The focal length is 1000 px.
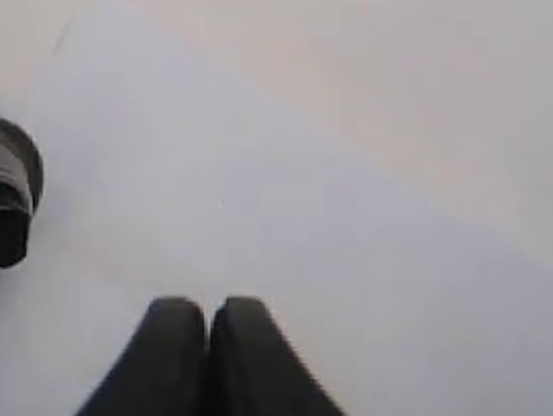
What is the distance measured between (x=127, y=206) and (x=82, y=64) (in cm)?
8.0

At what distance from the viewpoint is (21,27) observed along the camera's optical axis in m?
0.49

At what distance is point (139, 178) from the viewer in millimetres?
437

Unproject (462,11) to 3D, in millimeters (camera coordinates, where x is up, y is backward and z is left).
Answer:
(87, -446, -81)

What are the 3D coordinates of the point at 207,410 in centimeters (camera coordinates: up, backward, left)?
(-2.0, -10.2, 0.7)

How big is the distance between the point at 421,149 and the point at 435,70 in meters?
0.04

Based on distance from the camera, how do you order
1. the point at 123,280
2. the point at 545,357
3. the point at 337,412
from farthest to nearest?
the point at 123,280
the point at 545,357
the point at 337,412

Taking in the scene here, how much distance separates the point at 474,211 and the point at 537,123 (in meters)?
0.05

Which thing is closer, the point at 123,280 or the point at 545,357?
the point at 545,357

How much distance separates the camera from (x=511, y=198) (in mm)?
410

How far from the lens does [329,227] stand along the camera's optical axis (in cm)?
41.4

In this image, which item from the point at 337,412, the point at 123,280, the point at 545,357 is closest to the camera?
the point at 337,412

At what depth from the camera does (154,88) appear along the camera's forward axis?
452 mm

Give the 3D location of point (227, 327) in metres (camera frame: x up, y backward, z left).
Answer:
(-0.013, -0.108, 0.005)

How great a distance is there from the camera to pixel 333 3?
460mm

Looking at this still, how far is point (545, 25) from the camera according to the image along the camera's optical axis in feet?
1.43

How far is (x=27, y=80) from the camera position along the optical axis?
0.47 m

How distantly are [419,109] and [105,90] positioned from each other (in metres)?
0.14

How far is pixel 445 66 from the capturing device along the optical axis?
1.437ft

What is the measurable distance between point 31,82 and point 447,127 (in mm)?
196

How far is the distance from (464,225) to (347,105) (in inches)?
2.89
